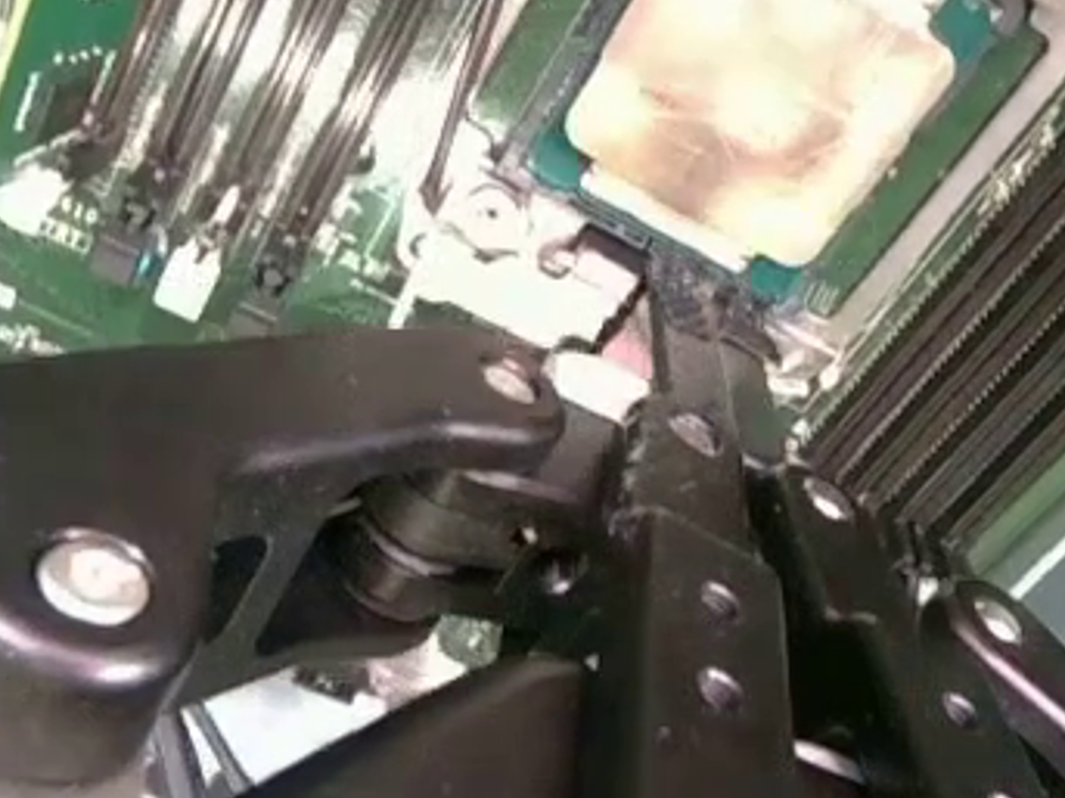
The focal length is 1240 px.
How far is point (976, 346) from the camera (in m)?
0.196
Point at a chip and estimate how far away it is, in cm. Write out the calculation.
Location: (771, 69)
Edge pixels: (635, 0), (885, 167)
Size in the image = sqrt((885 - 635)**2 + (167 - 0)**2) = 301 px
True size ~ 4.2 cm
Distance = focal length * true size / size in the image = 1240 * 4.2 / 301 = 17.3 cm
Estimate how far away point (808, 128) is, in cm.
17.1
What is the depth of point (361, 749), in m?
0.073
